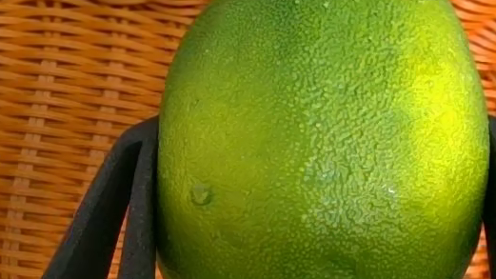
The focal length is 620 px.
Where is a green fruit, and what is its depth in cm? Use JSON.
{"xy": [326, 119], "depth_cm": 9.5}
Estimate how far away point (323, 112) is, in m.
0.095
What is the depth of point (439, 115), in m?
0.099
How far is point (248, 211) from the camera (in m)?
0.098
